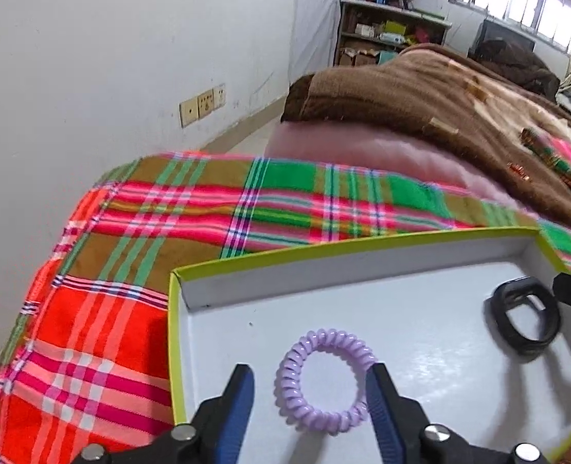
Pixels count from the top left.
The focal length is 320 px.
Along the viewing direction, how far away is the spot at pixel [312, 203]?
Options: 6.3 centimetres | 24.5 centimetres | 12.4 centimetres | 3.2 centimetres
24.5 centimetres
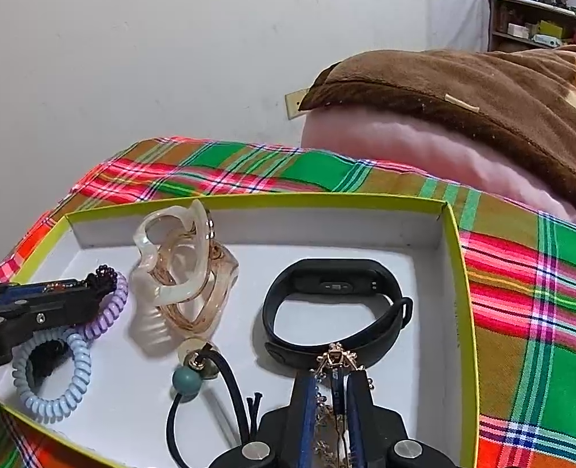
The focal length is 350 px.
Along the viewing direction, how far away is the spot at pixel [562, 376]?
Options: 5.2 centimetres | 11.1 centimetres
11.1 centimetres
